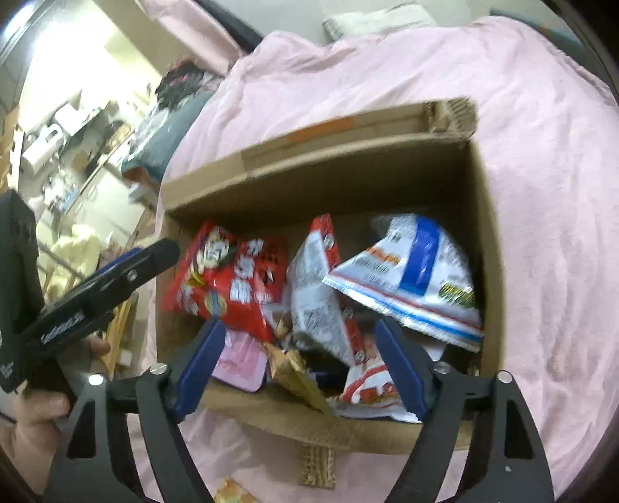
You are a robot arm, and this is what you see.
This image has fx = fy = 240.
Prompt: Estimate how far from the lens the point at [119, 146] is.
Response: The point at [119, 146] sits 1.911 meters from the camera.

Prompt: In this picture, how far from the camera is the point at [184, 329]?
Response: The camera depth at the point at [184, 329] is 0.230 meters.

Prompt: What depth does the camera see the point at [474, 330] at?
Response: From the viewpoint of this photo, the point at [474, 330] is 0.110 meters away.

Prompt: Relative to the camera, is the point at [276, 131] nearer than the point at [411, 218]? Reply YES or NO.
Response: NO.

Prompt: Between the point at [427, 329] and the point at [121, 115], which is at greater depth?
Response: Between the point at [427, 329] and the point at [121, 115], the one lying at greater depth is the point at [121, 115].

Prompt: Find the real distance, not the image one, between the point at [474, 330] and the point at [411, 218].
Response: The segment joining the point at [474, 330] and the point at [411, 218] has a length of 0.081 meters.

Prompt: How far is it from the point at [427, 329] over to the point at [184, 329]?
Response: Measured in 3D, the distance from the point at [427, 329] to the point at [184, 329] is 0.231 meters.

Prompt: Find the distance between the point at [119, 146] and the point at [276, 131].
Response: The vector from the point at [119, 146] to the point at [276, 131] has a length of 2.655 meters.

